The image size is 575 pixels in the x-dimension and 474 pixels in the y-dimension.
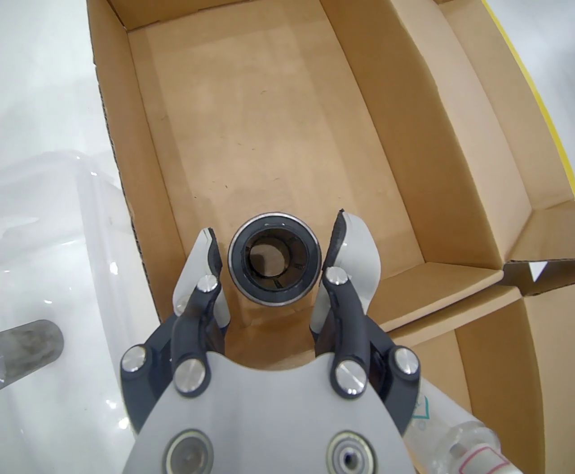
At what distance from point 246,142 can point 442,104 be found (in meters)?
0.15

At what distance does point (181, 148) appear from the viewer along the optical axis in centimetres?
18.8

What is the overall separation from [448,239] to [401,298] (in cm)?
6.6

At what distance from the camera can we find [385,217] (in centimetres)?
19.2

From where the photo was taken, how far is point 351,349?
2.47 inches

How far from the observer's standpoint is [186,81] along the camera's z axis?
0.638ft

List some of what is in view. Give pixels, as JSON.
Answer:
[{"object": "dark metal ring bearing", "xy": [274, 294]}]

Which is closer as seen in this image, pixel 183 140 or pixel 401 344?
pixel 401 344

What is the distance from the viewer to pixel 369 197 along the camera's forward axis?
19.3 centimetres

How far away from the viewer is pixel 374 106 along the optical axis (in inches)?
7.55

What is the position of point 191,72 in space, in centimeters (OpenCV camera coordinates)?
(-8.1, -14.5, 19.5)

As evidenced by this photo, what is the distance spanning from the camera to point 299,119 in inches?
7.75

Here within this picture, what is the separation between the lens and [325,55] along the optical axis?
0.20 m

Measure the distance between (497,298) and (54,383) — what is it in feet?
1.13

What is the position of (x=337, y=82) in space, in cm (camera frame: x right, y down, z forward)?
(5.8, -14.2, 20.3)

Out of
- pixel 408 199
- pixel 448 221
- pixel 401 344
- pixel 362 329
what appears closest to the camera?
pixel 362 329

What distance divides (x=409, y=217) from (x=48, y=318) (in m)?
0.33

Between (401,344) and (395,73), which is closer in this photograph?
(401,344)
